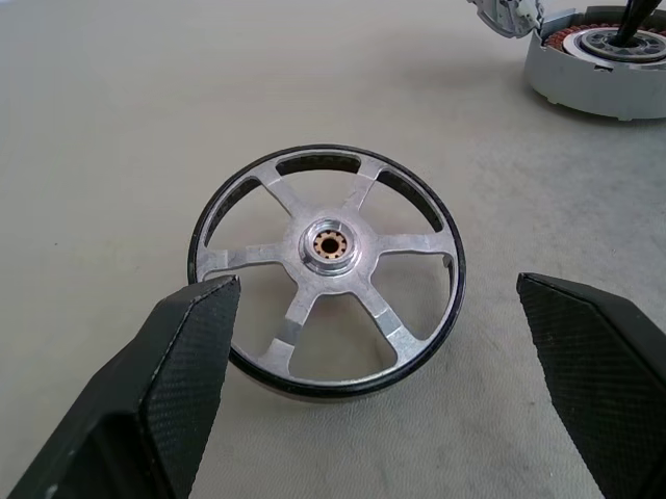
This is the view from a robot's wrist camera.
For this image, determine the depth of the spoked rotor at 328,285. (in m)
0.093 metres
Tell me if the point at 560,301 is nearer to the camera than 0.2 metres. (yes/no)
yes
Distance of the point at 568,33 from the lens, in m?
0.188 metres
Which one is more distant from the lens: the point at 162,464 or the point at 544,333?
the point at 544,333
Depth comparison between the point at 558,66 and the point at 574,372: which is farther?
the point at 558,66
